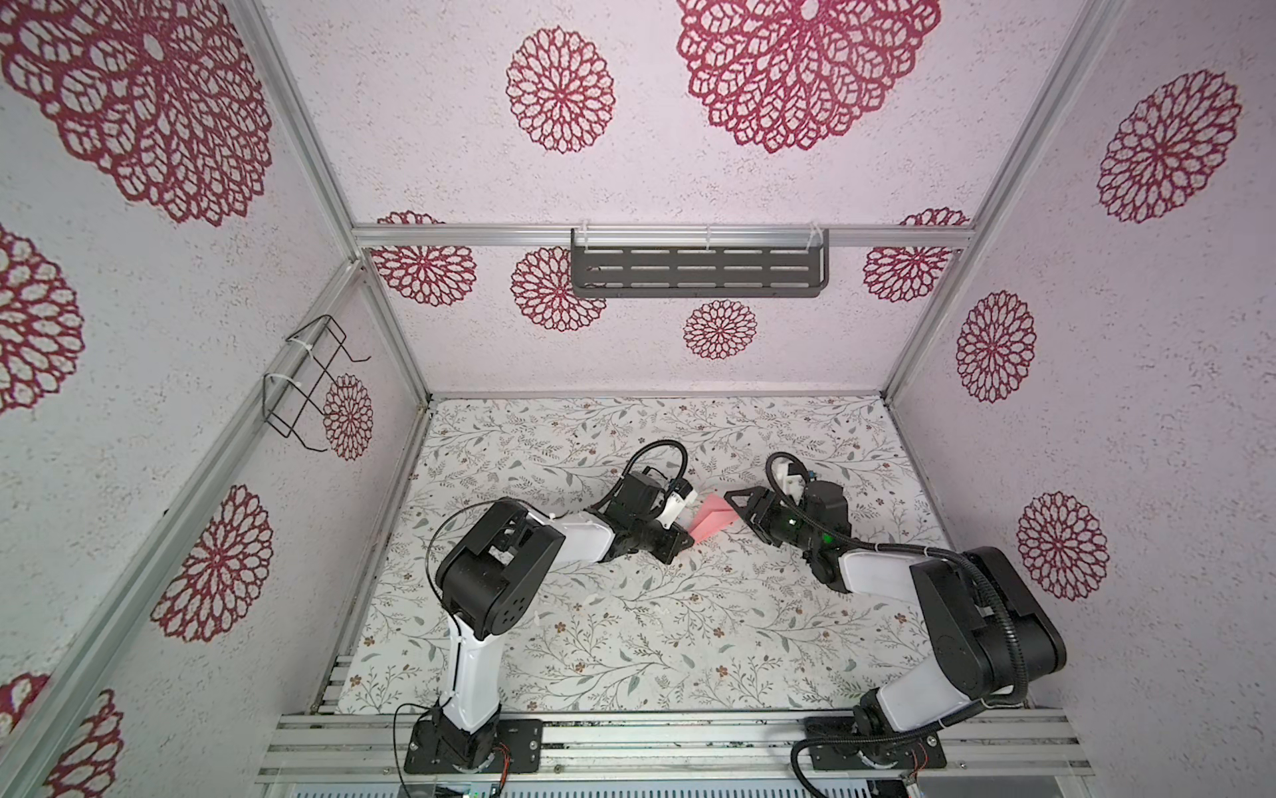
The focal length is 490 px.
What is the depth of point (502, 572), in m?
0.536
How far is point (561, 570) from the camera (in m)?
0.945
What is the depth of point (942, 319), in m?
1.080
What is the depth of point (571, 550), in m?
0.641
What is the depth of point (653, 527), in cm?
86.1
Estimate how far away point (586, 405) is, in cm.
122.0
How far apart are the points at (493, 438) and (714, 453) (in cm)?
51.3
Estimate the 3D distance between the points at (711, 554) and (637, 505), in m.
0.249
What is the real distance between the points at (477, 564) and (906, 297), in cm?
104.5
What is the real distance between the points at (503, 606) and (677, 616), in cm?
45.7
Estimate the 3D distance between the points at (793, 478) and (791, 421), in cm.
34.4
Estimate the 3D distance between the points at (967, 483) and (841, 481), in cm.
24.1
